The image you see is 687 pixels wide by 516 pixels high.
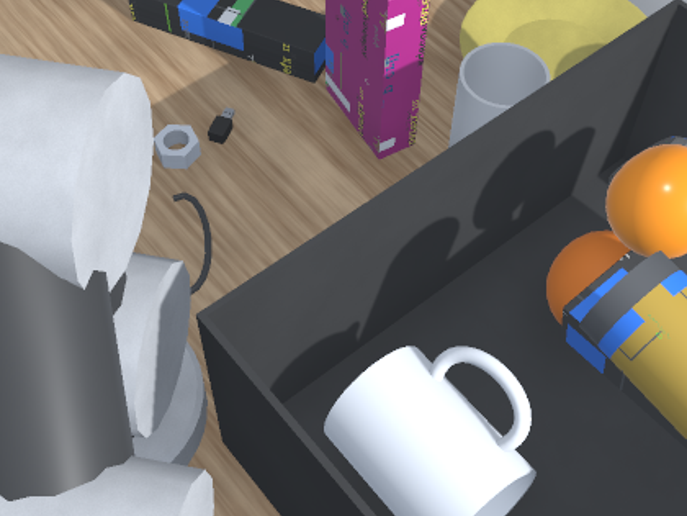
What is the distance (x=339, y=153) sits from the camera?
33.20 inches

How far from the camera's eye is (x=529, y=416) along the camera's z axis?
24.09 inches

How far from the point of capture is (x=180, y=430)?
67.1 centimetres

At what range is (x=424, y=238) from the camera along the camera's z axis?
2.247ft

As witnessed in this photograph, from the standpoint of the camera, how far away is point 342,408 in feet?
2.094

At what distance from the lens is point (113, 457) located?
17.67 inches

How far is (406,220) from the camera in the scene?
647mm

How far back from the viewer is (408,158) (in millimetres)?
841
